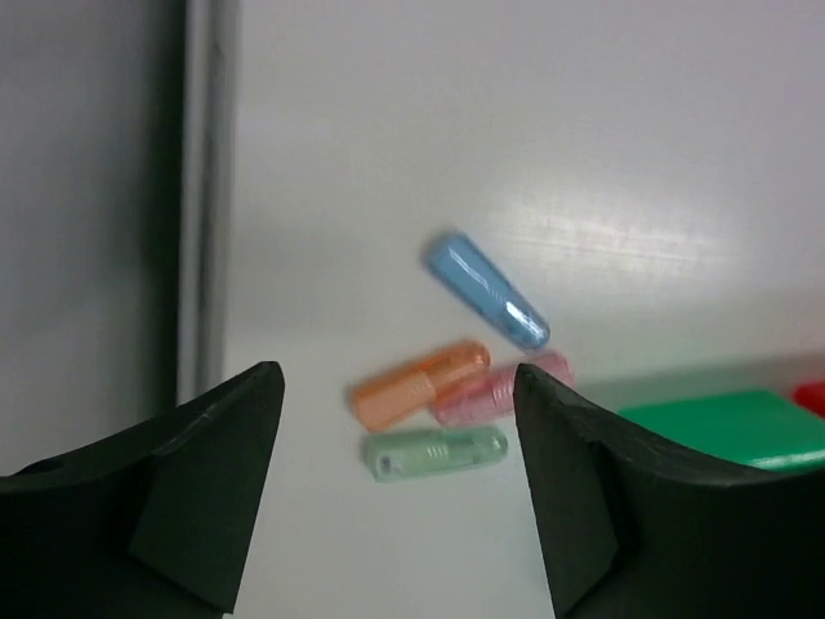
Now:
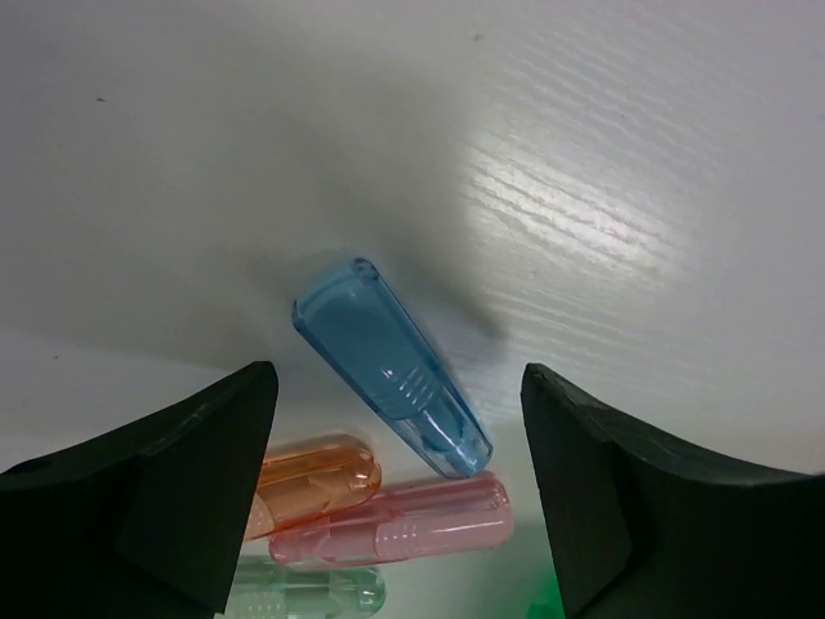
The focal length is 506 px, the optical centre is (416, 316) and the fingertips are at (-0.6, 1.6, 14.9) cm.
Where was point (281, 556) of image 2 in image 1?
[442, 414]
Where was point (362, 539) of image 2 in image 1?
[486, 399]
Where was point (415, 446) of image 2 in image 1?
[504, 333]
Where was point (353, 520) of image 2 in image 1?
[479, 385]
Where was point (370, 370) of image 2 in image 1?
[475, 284]
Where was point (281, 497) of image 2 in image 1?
[436, 374]
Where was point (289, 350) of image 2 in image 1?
[424, 288]
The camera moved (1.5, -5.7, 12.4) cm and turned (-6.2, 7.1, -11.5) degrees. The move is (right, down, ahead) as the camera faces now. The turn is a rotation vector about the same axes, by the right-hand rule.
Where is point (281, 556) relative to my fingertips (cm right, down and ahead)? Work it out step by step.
Same point in image 1: (442, 414)
Lens distortion: small
With the camera's turn undone = (442, 414) rotated by (6.2, -7.1, 11.5) degrees = (365, 356)
Shift in y = 356 - 556 = -200 px
Pixels from centre = 356 - 316 = 40 px
Depth = (focal length * move down - pixels from centre * move ahead) / shift = (506 * (-5.7) - 40 * 12.4) / (-200) = (-2884.2 - 496) / (-200) = -3380.2 / (-200) = 16.9 cm
Right of the camera = (x - centre x) * depth / focal length = (281 - 416) * 16.9 / 506 = -4.5 cm
Down from the camera = (y - centre y) * depth / focal length = (556 - 316) * 16.9 / 506 = 8.0 cm
From the fingertips = (right, down, depth) - fingertips = (-4.5, 8.0, 16.9) - (-0.6, 1.6, 14.9) = (-3.9, 6.4, 2.0) cm
Between the fingers? no
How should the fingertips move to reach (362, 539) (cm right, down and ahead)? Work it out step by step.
Same point in image 1: (486, 399)
Lens distortion: small
With the camera's turn undone = (486, 399) rotated by (6.2, -7.1, 11.5) degrees = (411, 349)
Shift in y = 349 - 539 = -190 px
Pixels from centre = 349 - 316 = 33 px
Depth = (focal length * move down - pixels from centre * move ahead) / shift = (506 * (-5.7) - 33 * 12.4) / (-190) = (-2884.2 - 409.2) / (-190) = -3293.4 / (-190) = 17.3 cm
Right of the camera = (x - centre x) * depth / focal length = (362 - 416) * 17.3 / 506 = -1.8 cm
Down from the camera = (y - centre y) * depth / focal length = (539 - 316) * 17.3 / 506 = 7.6 cm
From the fingertips = (right, down, depth) - fingertips = (-1.8, 7.6, 17.3) - (-0.6, 1.6, 14.9) = (-1.2, 6.0, 2.4) cm
Between the fingers? no
